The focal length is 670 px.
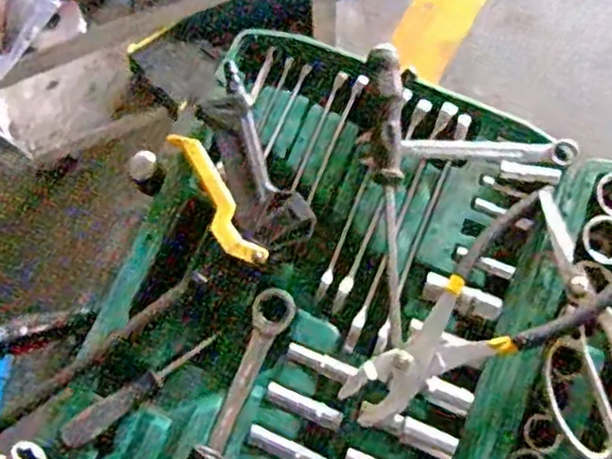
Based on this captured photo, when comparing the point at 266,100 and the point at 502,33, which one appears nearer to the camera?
the point at 266,100

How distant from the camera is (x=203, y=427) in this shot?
53.5 cm

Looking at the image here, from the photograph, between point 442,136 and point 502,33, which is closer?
point 442,136

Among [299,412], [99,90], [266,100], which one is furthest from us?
[99,90]

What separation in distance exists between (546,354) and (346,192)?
8.01 inches

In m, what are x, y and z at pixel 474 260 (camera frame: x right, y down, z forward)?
(0.137, 0.025, 0.542)

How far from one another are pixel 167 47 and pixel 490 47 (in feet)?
2.303

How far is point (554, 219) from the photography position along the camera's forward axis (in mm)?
545

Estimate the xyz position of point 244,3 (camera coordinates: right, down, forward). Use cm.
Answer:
(-10.2, -37.8, 108.8)

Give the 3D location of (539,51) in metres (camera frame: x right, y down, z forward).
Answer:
(0.514, -0.393, 1.434)

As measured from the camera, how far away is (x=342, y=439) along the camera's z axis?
0.528 meters

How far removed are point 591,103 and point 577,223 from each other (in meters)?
0.996

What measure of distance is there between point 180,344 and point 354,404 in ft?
0.479

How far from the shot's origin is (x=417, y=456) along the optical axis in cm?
52.4

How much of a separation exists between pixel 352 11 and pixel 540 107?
0.500 meters

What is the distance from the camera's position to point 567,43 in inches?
56.71

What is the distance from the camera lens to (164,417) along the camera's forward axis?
1.752 ft

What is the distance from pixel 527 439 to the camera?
19.95 inches

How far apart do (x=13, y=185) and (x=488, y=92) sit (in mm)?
980

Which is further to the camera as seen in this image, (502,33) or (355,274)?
(502,33)

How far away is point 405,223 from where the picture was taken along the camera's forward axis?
22.23 inches

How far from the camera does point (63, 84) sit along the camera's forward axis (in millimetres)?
1336

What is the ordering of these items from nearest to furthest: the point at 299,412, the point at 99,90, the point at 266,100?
the point at 299,412
the point at 266,100
the point at 99,90
